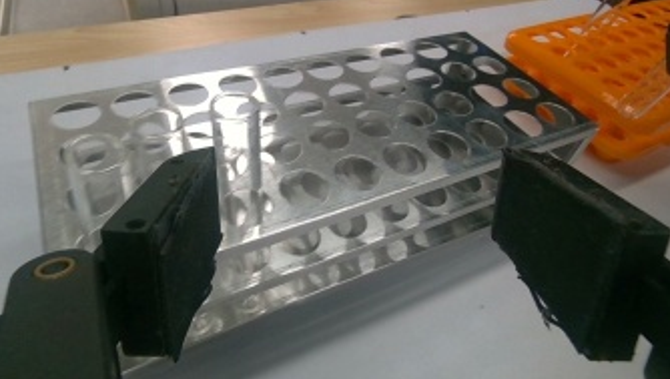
Prompt: Find the distance between the point at (319, 39) and the camera. Use cm.
Response: 39.1

Prompt: Okay, the point at (53, 129) versus the point at (446, 79): which one's closer to the camera?
Response: point at (53, 129)

Prompt: What distance separates the point at (63, 377) from the camera in cm?
Response: 4.6

Prompt: Is the point at (418, 289) set back farther from the camera than the point at (257, 99)? Yes or no?
Response: Yes.

Prompt: Please give distance of the point at (53, 129) from the point at (446, 79). Use cm.
Response: 18.4

Prompt: What's the z-distance of the point at (319, 295) from the camera in cm?
Response: 20.3

Prompt: distance the point at (257, 99) and the point at (319, 295)
Use cm.
Response: 9.5

